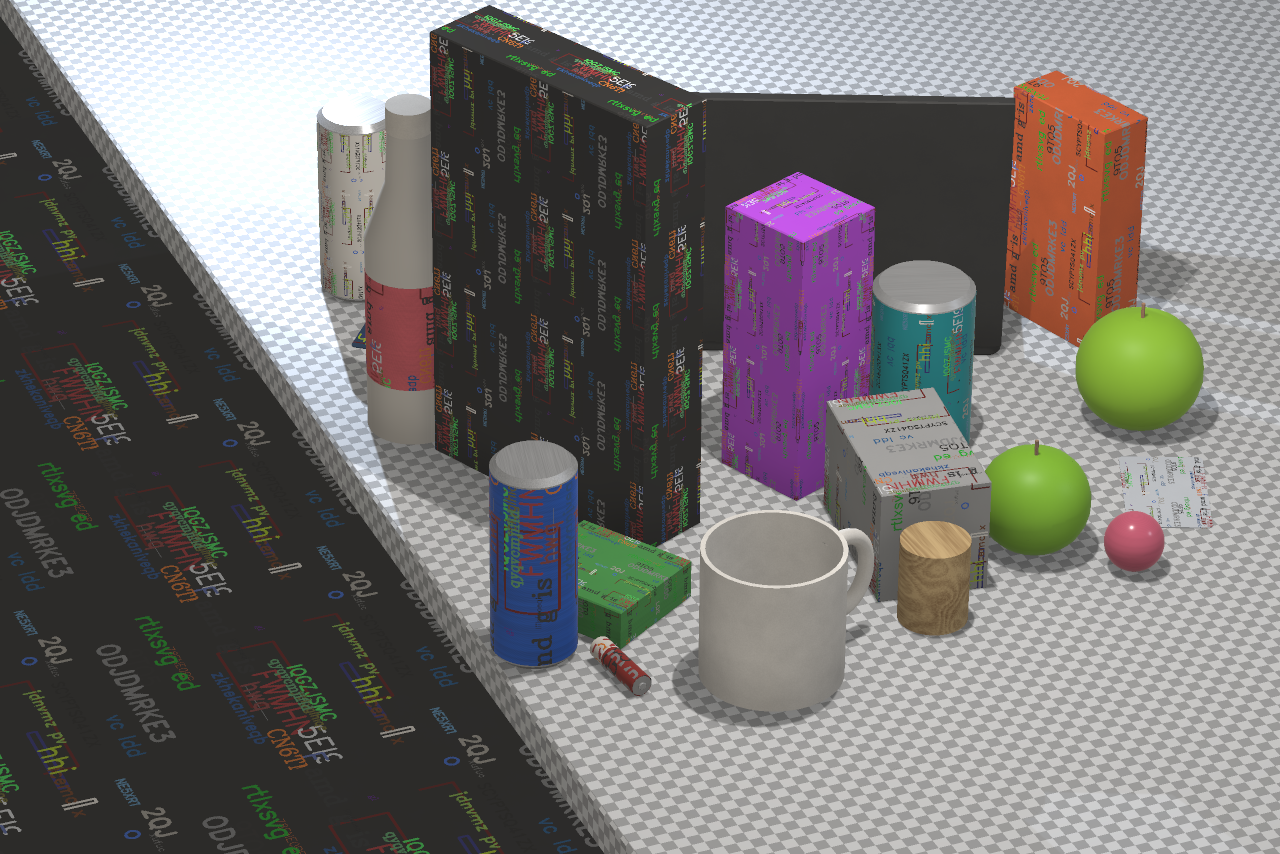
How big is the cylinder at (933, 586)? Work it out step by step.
Physical size ≈ 6.9 cm
Endpoints: (932, 634), (936, 521)
Size in pixels = √((936 − 932)² + (634 − 521)²) = 113 px
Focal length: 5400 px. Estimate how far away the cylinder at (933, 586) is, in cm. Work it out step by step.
Distance = focal length × physical size ÷ size in pixels = 5400 × 6.9 ÷ 113 = 329.7 cm
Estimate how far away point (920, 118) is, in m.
3.465
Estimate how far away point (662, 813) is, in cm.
313.0
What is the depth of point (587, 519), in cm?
339.7
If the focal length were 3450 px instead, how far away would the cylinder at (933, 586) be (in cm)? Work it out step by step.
Distance = focal length × physical size ÷ size in pixels = 3450 × 6.9 ÷ 113 = 210.7 cm
